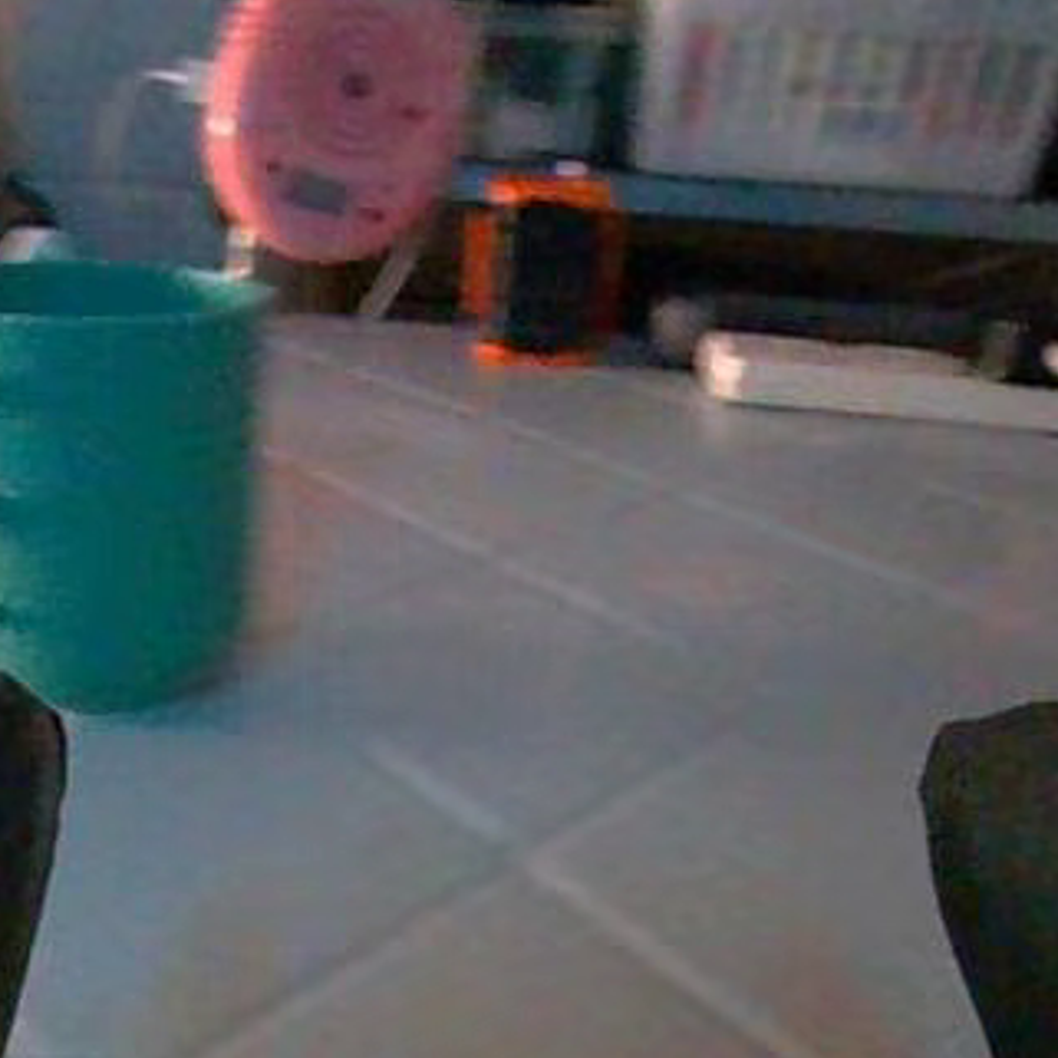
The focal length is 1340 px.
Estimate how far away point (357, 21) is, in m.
0.656
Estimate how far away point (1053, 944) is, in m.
0.082
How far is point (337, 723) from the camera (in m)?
0.316
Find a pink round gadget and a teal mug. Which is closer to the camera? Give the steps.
Pink round gadget: pixel (341, 64), depth ≈ 66.1 cm
Teal mug: pixel (57, 459), depth ≈ 27.2 cm
Comparison: 27.2 < 66.1
Closer: teal mug
